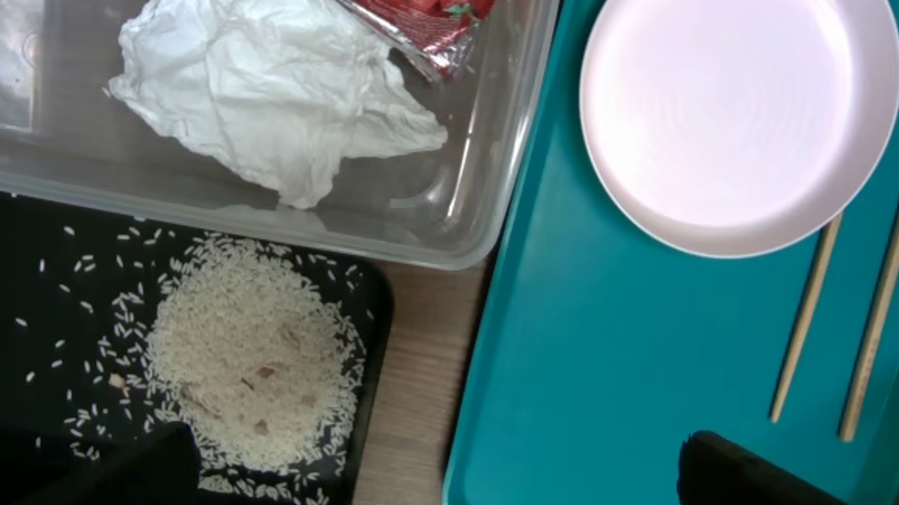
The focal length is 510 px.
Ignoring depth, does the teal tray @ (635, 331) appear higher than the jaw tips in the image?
Yes.
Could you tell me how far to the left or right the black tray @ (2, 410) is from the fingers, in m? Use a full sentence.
Measured sideways from the fingers, the position of the black tray @ (2, 410) is 0.271 metres left.
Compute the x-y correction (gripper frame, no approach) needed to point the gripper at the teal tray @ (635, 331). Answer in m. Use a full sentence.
The in-plane displacement from the gripper axis to the teal tray @ (635, 331) amounts to 0.124 metres right and 0.104 metres down.
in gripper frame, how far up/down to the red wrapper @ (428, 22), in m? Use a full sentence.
The gripper's vertical error to the red wrapper @ (428, 22), expressed in its own frame, is 0.074 metres up.
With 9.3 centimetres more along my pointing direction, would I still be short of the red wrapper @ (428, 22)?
Yes
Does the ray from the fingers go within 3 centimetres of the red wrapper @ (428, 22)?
No
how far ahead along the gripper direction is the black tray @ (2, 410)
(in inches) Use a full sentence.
Along the gripper's pointing direction, the black tray @ (2, 410) lies ahead of the fingertips by 6.6 inches.
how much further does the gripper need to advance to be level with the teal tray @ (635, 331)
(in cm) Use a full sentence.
Along where the gripper points, the separation between its tips and the teal tray @ (635, 331) is 20.4 centimetres.
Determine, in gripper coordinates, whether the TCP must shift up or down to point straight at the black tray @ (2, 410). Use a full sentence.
In gripper coordinates, pointing straight at the black tray @ (2, 410) requires the gripper to move down.
